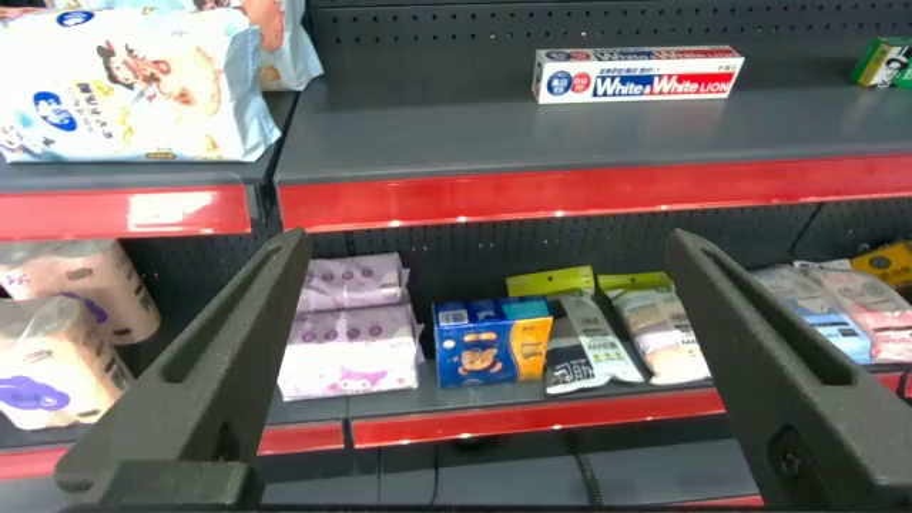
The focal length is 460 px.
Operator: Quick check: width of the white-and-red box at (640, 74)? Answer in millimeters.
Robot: 54
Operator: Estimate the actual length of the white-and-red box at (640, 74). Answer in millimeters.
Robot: 223
